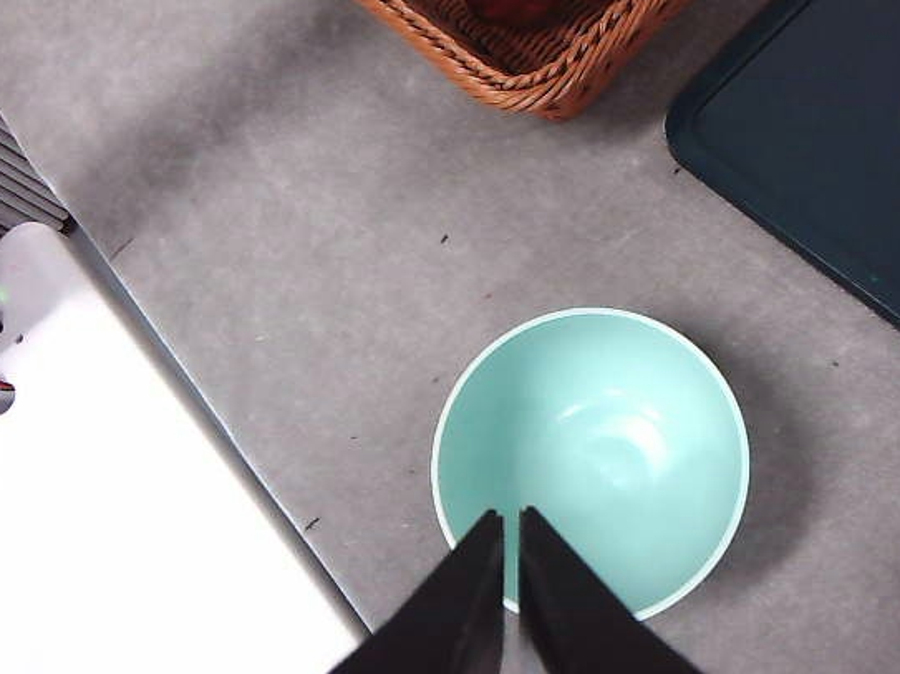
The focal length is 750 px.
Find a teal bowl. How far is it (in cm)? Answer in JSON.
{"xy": [590, 416], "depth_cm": 33.8}
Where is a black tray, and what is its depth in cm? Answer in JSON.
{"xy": [856, 121], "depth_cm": 34.1}
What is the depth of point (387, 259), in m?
0.397
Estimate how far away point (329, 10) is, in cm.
46.6
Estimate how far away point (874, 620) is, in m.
0.283
